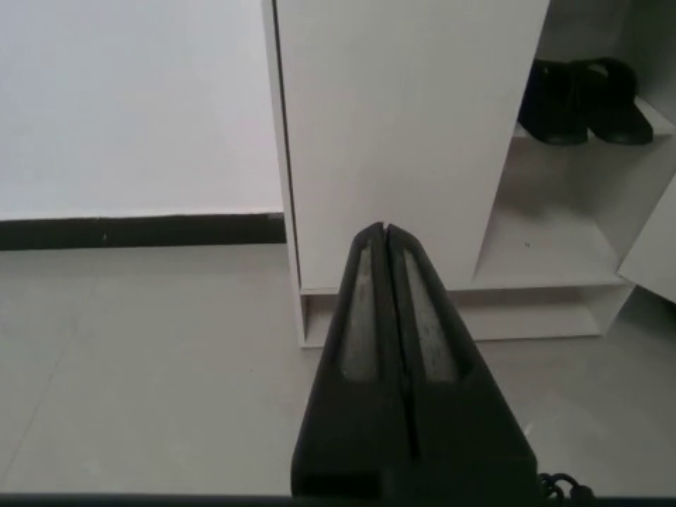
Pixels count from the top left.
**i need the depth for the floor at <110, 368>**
83.0 centimetres

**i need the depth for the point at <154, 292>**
94.4 centimetres

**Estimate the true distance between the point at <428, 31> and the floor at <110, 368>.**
75.6 centimetres

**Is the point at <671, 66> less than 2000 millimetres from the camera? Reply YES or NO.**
YES

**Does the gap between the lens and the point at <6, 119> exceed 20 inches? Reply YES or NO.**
YES

